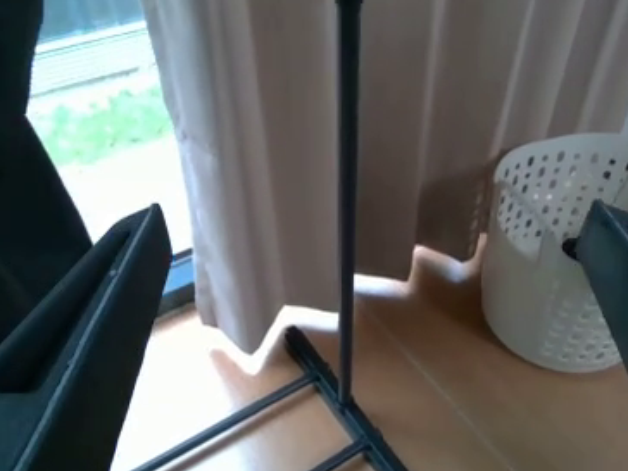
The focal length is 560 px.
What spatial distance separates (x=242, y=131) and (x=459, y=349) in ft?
2.06

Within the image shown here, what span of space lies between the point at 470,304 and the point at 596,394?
0.30 metres

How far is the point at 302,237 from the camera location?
1.04m

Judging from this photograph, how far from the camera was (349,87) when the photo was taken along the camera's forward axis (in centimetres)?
59.2

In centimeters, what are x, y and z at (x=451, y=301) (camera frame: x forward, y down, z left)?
(123.2, 14.3, -30.2)

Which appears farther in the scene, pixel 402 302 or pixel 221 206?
pixel 402 302

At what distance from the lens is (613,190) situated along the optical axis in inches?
45.16

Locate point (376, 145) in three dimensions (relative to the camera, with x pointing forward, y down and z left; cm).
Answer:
(100.3, -15.9, -11.2)

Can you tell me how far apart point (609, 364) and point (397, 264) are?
0.45 meters

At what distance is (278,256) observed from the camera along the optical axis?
1.07m

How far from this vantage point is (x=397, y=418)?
40.34 inches

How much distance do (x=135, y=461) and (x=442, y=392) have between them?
0.56 metres

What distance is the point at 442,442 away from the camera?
38.87 inches

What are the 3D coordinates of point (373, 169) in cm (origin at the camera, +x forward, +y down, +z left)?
(103.9, -12.0, -11.0)

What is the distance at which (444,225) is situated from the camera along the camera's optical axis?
1.22 m

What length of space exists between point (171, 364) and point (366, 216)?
480 millimetres

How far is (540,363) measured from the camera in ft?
3.47

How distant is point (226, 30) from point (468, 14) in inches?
17.00

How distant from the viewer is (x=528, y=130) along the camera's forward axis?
1.14 meters
